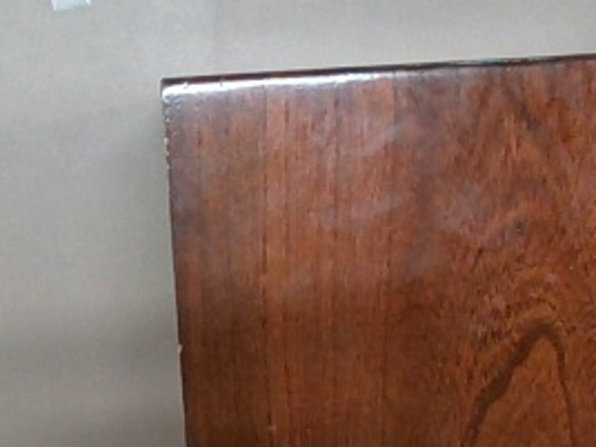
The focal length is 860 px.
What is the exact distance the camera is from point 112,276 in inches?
22.02

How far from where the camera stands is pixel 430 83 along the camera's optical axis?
366 mm

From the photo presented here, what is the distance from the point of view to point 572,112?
0.376 meters

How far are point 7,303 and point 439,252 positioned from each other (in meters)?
0.309

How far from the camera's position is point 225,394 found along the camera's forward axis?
0.365 meters

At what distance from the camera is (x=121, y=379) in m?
0.566

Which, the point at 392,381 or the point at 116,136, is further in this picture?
the point at 116,136

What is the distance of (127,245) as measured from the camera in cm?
55.9

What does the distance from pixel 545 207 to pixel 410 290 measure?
0.067 m

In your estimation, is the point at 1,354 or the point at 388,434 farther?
the point at 1,354

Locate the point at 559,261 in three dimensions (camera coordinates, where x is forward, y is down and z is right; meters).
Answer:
(0.381, 0.016, 0.110)

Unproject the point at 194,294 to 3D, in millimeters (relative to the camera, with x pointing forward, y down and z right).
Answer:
(359, 30, -44)

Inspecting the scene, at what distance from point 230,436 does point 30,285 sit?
241mm

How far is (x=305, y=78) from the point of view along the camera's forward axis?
0.359 m

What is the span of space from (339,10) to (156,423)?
29.8cm

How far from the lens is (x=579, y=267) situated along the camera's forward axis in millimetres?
383

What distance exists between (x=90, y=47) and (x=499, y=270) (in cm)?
30.4

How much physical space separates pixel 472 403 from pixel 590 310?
65 millimetres

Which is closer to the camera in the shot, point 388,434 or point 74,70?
point 388,434

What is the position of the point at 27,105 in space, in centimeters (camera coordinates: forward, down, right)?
(54.1, -7.6, -17.4)

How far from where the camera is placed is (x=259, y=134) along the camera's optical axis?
357 mm
